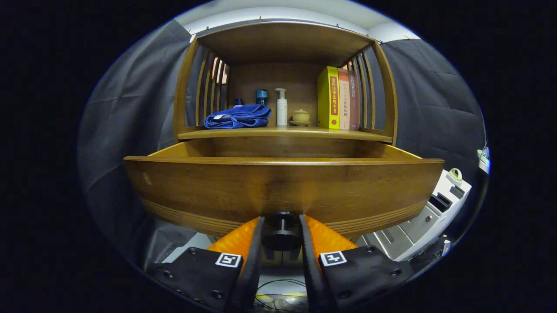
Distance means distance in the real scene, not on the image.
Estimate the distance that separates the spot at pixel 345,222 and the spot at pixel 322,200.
5.6 centimetres.
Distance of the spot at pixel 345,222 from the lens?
15.0 centimetres.
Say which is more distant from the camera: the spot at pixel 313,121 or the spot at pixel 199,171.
The spot at pixel 313,121.
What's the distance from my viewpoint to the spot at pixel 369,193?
13.7 centimetres.
